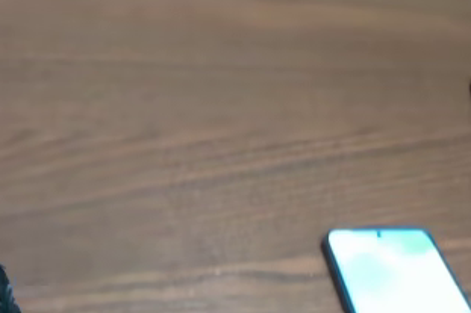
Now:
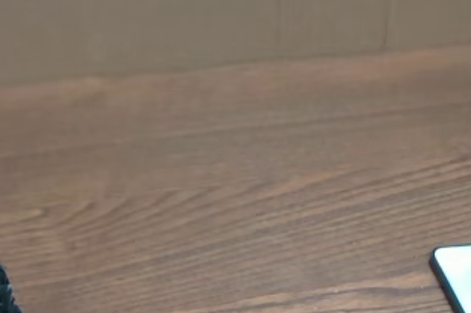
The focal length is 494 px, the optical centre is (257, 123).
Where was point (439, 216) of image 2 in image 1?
[335, 194]
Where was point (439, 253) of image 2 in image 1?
[334, 236]
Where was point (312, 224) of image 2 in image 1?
[199, 189]
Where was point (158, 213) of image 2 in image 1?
[9, 157]
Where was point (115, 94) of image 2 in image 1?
out of view
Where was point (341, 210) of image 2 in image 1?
[232, 176]
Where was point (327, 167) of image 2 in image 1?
[222, 122]
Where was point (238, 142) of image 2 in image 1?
[121, 79]
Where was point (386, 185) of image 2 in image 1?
[284, 151]
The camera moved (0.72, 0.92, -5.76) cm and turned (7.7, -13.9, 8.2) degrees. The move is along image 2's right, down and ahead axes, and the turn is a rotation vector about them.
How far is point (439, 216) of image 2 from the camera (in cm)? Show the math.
Same point in image 1: (335, 194)
Lens distortion: small
With the camera's turn undone = (335, 194) rotated by (-7.7, 13.9, -8.2) degrees = (485, 249)
Disparity in x = 485 - 439 = 46 px
Pixels from centre = 485 - 257 = 228 px
Depth = (focal length · move right - pixels from centre · move ahead) / disparity = (494 · 0.72 - 228 · (-5.76)) / 46 = (355.68 - (-1313.28)) / 46 = 1668.96 / 46 = 36.3 cm
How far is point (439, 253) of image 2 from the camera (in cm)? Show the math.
Same point in image 1: (334, 236)
Lens distortion: small
With the camera's turn undone = (334, 236) rotated by (-7.7, 13.9, -8.2) degrees = (493, 297)
Disparity in x = 493 - 439 = 54 px
Pixels from centre = 493 - 257 = 236 px
Depth = (focal length · move right - pixels from centre · move ahead) / disparity = (494 · 0.72 - 236 · (-5.76)) / 54 = (355.68 - (-1359.36)) / 54 = 1715.04 / 54 = 31.8 cm
